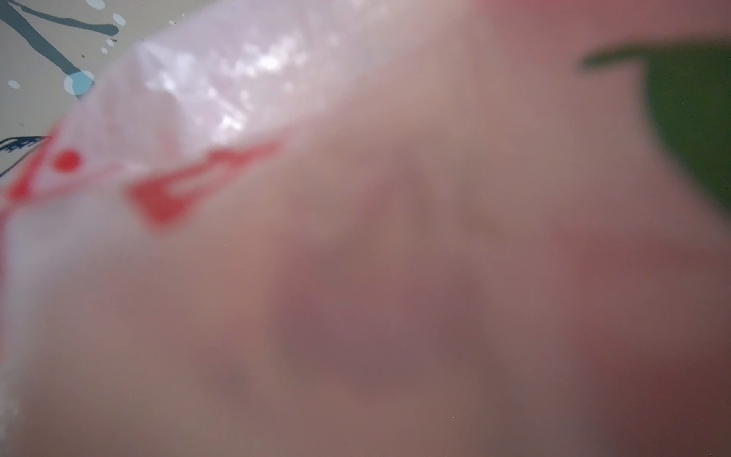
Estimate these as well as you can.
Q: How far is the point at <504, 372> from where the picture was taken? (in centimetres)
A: The depth is 10.5 cm.
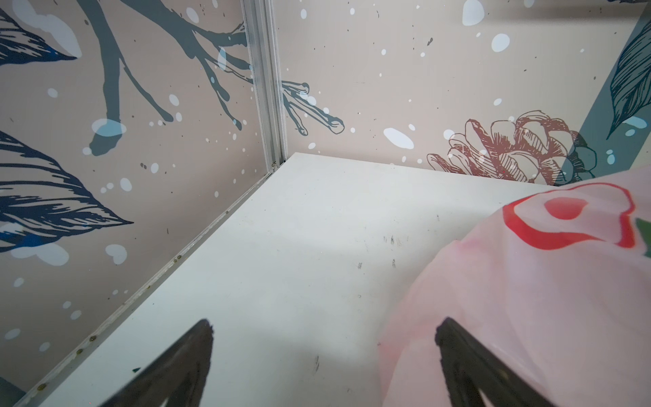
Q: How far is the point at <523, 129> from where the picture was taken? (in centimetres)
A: The depth is 39.5 cm.
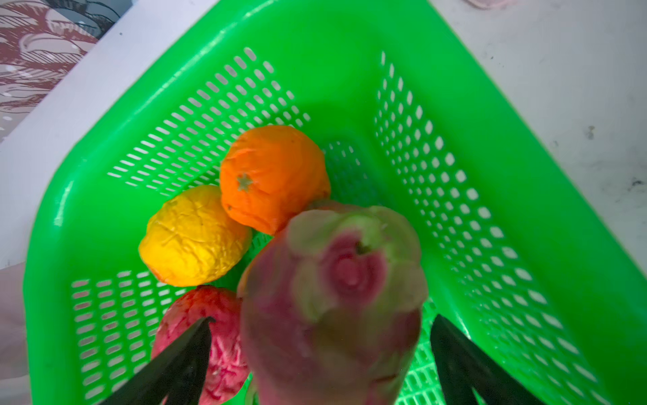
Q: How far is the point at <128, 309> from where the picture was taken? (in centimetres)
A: The depth is 17.1 cm.
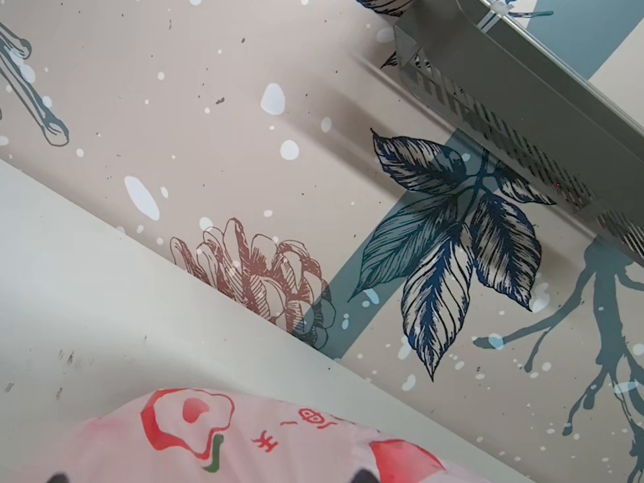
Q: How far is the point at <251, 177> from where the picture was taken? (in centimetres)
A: The depth is 56.5 cm.
